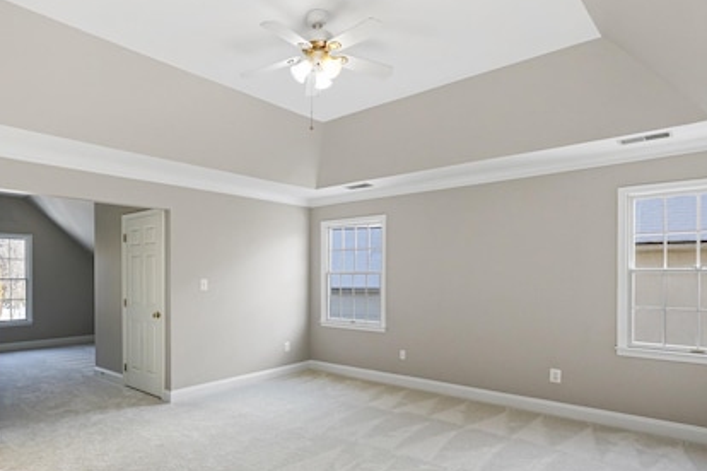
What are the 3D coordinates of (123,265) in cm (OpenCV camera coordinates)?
(-297, 38, 553)

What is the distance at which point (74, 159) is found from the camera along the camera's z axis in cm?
405

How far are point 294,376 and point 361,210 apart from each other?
8.06ft

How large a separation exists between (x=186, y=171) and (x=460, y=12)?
3.00 metres

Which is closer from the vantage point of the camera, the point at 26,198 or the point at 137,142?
the point at 137,142

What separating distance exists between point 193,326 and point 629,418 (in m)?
4.45

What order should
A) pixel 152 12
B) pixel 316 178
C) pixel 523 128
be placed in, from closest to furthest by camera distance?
1. pixel 152 12
2. pixel 523 128
3. pixel 316 178

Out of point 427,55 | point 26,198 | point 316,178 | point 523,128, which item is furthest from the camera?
point 26,198

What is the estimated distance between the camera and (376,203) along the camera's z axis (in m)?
6.28

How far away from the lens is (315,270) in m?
6.76

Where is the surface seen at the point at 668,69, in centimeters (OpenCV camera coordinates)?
(204, -108, 355)

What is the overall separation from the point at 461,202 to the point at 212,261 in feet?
9.86

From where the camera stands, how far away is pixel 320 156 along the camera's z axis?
5.54 meters

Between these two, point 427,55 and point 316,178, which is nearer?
point 427,55

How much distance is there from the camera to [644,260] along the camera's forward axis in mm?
4690

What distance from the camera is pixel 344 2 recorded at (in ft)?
9.89

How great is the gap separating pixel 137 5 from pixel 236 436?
336 cm

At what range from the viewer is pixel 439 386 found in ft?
18.1

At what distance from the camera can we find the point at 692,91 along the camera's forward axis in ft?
11.8

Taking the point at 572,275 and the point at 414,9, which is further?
the point at 572,275

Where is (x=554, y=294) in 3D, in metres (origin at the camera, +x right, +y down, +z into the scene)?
(1.98, 0.63, 4.99)

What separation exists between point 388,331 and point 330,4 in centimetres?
407

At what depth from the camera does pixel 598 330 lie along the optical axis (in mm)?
4741
